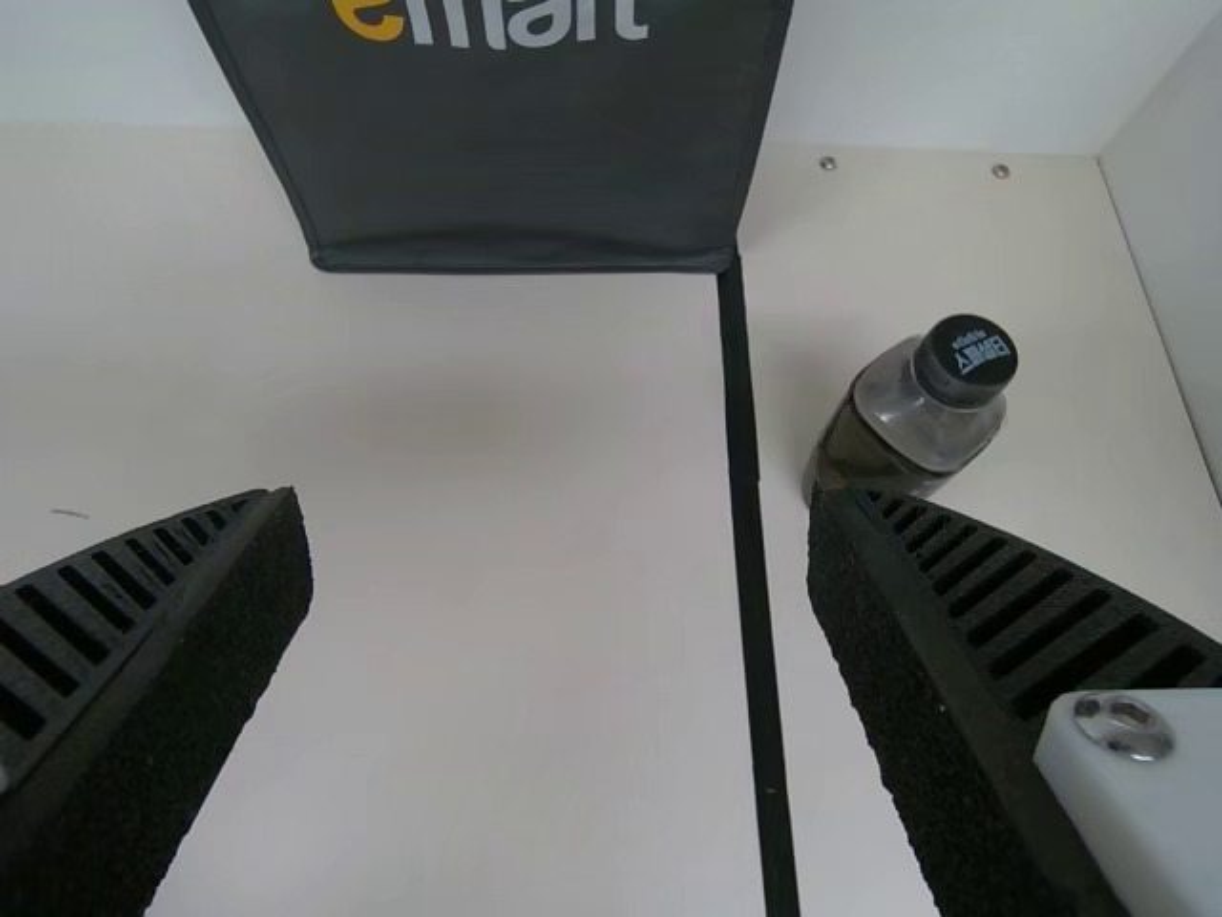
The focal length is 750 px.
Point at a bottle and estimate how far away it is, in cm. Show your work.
Pixel: (913, 411)
Endpoints: (860, 373), (959, 471)
Apparent size = √((959 - 860)² + (471 - 373)²) = 139 px
True size ≈ 6.6 cm
Depth = focal length × true size / apparent size = 750 × 6.6 / 139 = 35.6 cm
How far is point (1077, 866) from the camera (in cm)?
5.6
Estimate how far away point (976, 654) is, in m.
0.08
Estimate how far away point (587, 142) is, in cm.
42.4
